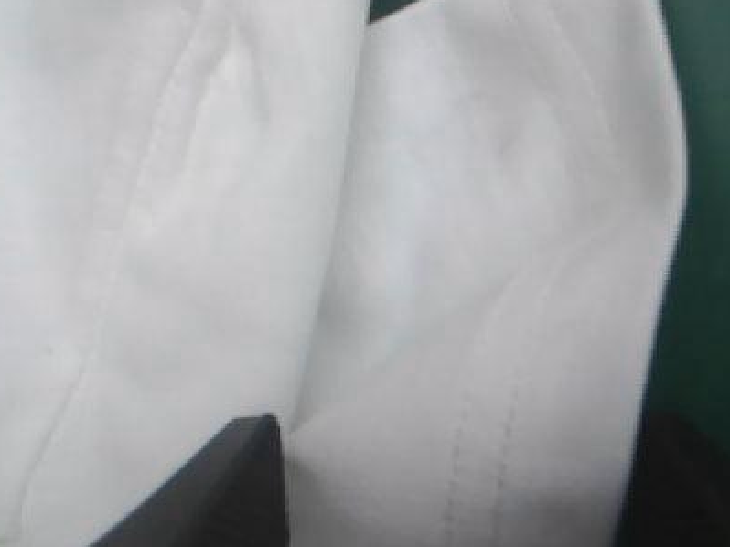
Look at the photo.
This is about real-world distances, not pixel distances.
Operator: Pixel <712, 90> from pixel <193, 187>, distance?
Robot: approximately 79mm
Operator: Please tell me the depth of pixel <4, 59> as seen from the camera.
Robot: approximately 168mm
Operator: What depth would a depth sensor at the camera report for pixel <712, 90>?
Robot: approximately 120mm
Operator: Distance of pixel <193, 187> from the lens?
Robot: approximately 143mm
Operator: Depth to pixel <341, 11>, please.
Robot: approximately 133mm
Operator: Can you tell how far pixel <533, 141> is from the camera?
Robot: approximately 127mm
